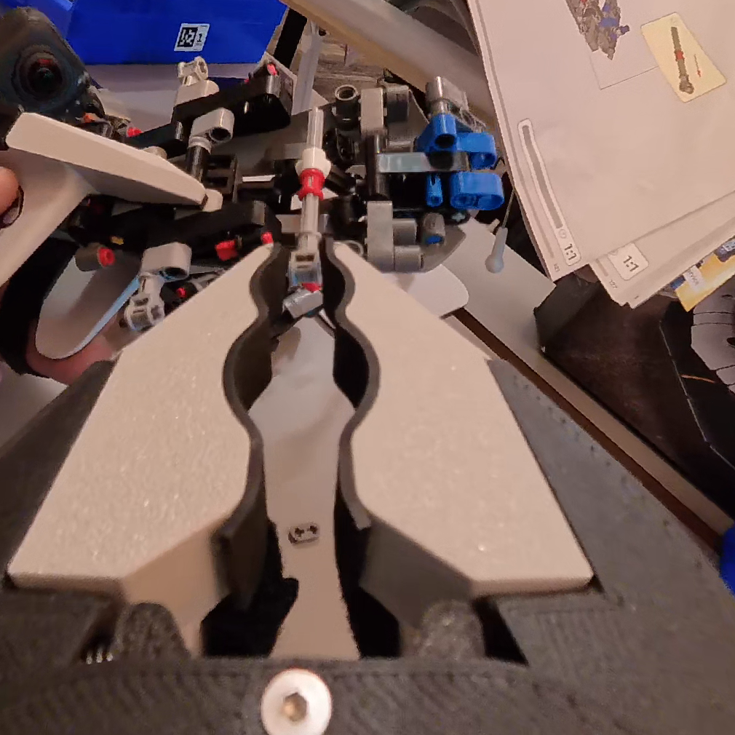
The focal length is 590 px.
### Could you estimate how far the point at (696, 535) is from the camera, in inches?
around 16.8 inches

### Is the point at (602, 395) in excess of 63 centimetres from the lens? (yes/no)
no

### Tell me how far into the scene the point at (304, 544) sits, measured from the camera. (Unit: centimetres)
around 28.2 centimetres

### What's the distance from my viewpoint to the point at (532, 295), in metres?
around 0.566 metres

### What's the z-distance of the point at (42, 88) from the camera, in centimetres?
around 24.1 centimetres

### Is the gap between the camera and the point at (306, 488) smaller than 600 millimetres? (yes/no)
yes

